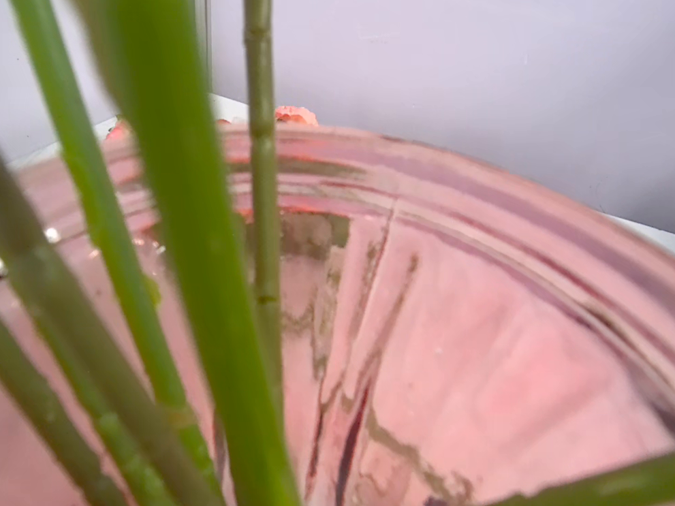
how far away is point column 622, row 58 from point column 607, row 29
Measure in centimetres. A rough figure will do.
Approximately 3 cm.
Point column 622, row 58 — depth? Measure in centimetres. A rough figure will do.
Approximately 56 cm.
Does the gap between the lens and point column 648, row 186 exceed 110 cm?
No.
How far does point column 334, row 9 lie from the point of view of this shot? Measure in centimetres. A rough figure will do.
Approximately 63 cm.
